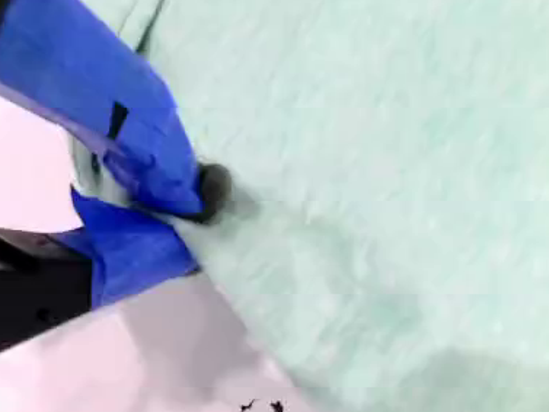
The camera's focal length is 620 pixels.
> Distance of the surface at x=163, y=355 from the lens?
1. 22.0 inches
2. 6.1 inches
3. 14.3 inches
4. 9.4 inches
2
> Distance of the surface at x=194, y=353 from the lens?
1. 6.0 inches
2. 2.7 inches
1
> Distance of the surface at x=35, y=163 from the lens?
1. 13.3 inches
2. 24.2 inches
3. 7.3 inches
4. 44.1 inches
3
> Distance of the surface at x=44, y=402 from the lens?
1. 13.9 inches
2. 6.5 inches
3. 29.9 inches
2
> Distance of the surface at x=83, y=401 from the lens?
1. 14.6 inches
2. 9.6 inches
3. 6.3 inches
3
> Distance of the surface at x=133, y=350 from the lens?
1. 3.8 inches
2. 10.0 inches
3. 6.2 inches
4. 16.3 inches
3
